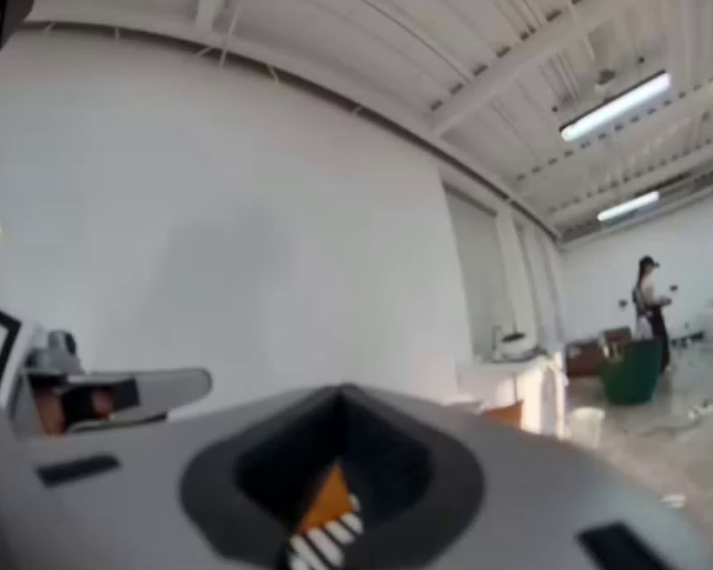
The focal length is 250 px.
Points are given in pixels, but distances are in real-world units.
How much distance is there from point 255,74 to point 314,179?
91.8 cm

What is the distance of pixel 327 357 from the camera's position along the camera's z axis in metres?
1.180

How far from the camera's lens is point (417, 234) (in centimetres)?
181.1

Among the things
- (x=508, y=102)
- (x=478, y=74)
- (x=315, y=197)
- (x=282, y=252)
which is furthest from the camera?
(x=508, y=102)

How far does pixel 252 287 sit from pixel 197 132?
0.867 m

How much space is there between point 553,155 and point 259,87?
135.56 inches

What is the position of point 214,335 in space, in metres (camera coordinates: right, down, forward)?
(-0.565, 0.213, 0.909)

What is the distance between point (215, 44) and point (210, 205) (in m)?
1.154

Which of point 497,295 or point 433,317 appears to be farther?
point 497,295

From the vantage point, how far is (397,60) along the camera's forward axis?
1.468m

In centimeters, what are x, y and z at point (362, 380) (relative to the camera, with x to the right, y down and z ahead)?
(3.4, 49.6, 126.7)

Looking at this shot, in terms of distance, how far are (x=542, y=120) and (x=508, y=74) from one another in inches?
40.69

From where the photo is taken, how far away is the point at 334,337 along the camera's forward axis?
122.8cm

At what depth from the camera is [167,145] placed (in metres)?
0.900

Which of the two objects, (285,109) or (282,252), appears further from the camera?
(285,109)

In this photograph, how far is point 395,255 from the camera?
5.298 feet

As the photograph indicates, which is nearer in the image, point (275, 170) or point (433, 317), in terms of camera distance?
point (275, 170)

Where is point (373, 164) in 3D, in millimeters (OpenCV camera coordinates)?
(139, -887, 1723)

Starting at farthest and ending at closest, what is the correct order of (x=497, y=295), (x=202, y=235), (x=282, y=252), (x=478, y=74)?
(x=497, y=295)
(x=478, y=74)
(x=282, y=252)
(x=202, y=235)

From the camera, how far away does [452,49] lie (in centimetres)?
135.3

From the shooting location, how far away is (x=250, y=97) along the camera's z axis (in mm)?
1223

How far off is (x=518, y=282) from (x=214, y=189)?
3649mm

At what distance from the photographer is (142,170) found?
0.821 m
